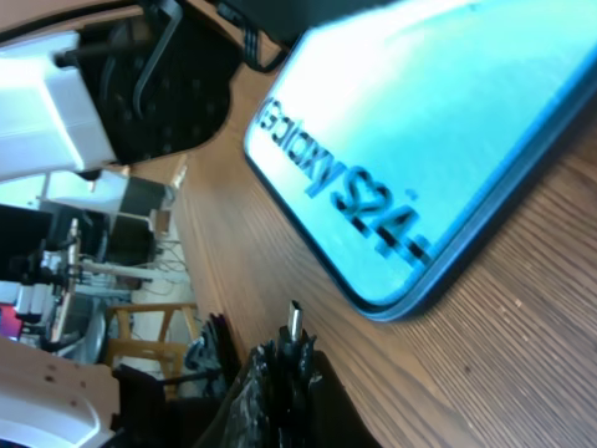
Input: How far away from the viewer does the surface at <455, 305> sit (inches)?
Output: The surface at <455, 305> sits about 10.6in away.
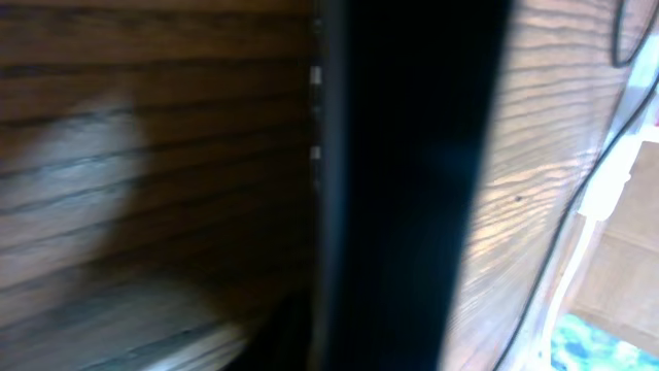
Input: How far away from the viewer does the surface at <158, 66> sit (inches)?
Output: The surface at <158, 66> sits about 2.4in away.
